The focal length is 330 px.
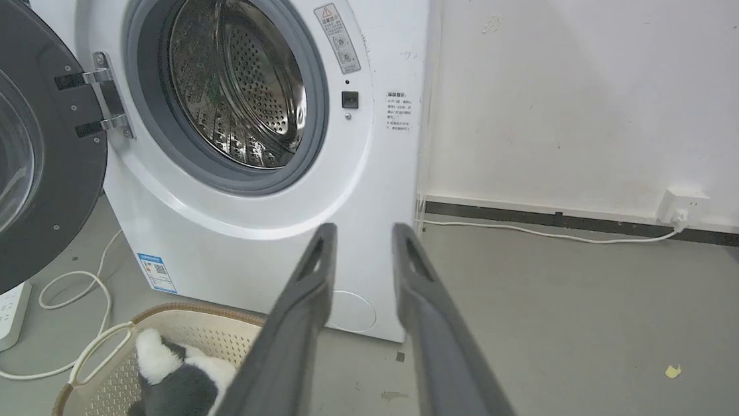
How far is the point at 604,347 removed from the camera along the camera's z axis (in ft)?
2.143

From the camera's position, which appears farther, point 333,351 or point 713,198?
point 713,198

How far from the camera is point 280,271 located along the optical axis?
60.3 cm

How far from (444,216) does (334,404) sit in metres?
0.681

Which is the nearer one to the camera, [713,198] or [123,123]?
[123,123]

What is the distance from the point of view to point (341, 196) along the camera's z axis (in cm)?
50.3

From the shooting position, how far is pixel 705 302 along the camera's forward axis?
74.0 cm

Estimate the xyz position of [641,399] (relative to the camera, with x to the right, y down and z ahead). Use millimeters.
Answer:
(479, 337, 558)

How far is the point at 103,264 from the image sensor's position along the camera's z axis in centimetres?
88.1

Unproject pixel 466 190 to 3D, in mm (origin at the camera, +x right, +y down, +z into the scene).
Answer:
(298, -56, 1020)

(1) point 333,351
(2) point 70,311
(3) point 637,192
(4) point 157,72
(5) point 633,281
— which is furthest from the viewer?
(3) point 637,192

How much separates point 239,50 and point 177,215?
0.445m

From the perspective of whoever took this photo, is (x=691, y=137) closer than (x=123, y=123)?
No

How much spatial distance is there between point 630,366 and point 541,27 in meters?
0.751

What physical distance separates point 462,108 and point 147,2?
733 mm

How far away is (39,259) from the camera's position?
472 millimetres

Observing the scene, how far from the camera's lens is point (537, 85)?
836mm

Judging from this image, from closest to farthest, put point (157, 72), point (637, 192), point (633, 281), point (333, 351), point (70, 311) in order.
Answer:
point (157, 72) → point (333, 351) → point (70, 311) → point (633, 281) → point (637, 192)

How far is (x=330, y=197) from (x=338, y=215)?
32mm

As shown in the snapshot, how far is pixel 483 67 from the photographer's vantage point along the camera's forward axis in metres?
0.842

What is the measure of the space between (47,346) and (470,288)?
0.964 m

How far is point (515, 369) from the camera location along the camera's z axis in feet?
2.023

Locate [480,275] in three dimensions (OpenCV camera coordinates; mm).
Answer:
(286, 172, 845)
